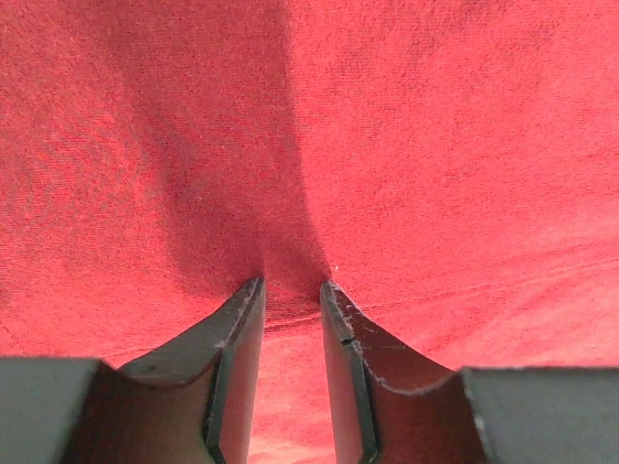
Q1. depth from camera for the spot at pixel (x=36, y=194)
A1. Roughly 11.9 centimeters.

Q2. Between the spot at pixel (x=31, y=122) and the spot at pixel (x=350, y=370), which is further from where the shot was taken?
A2. The spot at pixel (x=31, y=122), by depth.

Q3. What's the z-distance of the spot at pixel (x=177, y=166) from the camera?
A3. The spot at pixel (x=177, y=166) sits about 12.1 centimeters away.

Q4. From where the camera stands, is the spot at pixel (x=107, y=205) or the spot at pixel (x=72, y=322) closer?
A4. Should be the spot at pixel (x=107, y=205).

Q5. camera to the spot at pixel (x=220, y=18) distance pls
A5. It's roughly 10.2 centimeters from the lens.

Q6. Give the 3D distance separating the spot at pixel (x=220, y=18) and the spot at pixel (x=107, y=205).
A6. About 6.2 centimeters.

